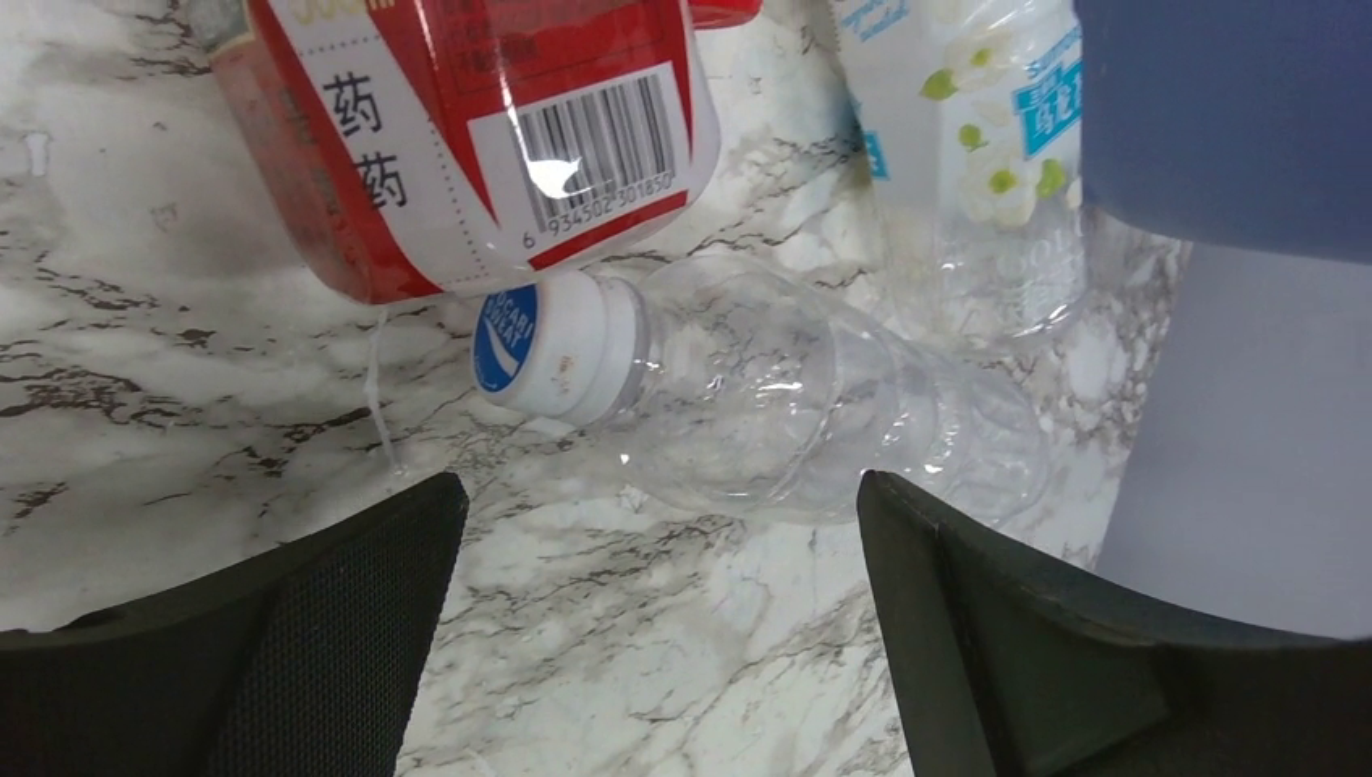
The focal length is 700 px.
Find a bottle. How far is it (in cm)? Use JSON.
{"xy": [740, 384], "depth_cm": 22.6}
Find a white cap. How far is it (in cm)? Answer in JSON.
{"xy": [555, 340], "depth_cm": 12.7}
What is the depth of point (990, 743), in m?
0.089
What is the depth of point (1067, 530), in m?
0.490
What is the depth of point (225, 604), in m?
0.077
